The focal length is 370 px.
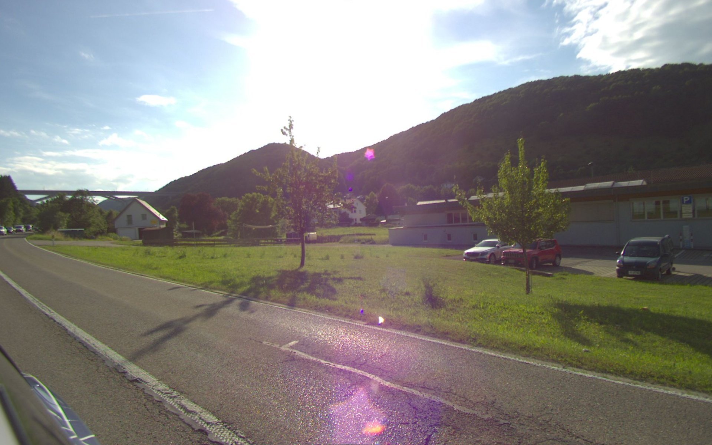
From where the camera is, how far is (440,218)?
44.2 m

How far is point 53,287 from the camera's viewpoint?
31.4ft

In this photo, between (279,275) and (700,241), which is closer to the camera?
(279,275)

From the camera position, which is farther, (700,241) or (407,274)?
(700,241)

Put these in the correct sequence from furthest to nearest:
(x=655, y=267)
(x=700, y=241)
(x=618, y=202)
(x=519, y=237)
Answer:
(x=618, y=202) > (x=700, y=241) > (x=655, y=267) > (x=519, y=237)

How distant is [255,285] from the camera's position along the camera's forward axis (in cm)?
1115

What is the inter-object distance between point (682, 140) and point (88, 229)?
79.6 m

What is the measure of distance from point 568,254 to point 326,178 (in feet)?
71.0

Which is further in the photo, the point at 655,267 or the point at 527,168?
the point at 655,267

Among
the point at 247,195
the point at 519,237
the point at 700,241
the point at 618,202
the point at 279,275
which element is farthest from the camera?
the point at 247,195

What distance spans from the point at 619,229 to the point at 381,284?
2830cm

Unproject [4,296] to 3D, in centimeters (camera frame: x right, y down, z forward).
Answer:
(-771, 163, 825)

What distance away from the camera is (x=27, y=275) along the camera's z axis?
39.9 feet

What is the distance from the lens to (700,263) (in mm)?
21828

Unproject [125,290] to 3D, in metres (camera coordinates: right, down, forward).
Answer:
(-5.30, 1.59, 8.72)

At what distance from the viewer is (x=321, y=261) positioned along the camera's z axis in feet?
70.5

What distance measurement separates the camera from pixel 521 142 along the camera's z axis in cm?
1116

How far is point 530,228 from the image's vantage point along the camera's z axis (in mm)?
10884

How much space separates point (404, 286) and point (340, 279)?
8.10 feet

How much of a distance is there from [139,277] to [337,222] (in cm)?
1005

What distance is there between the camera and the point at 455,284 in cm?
1267

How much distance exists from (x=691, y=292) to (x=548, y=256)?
7.99 metres

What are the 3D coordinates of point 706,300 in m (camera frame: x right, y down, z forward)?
(11.51, 2.50, 11.96)
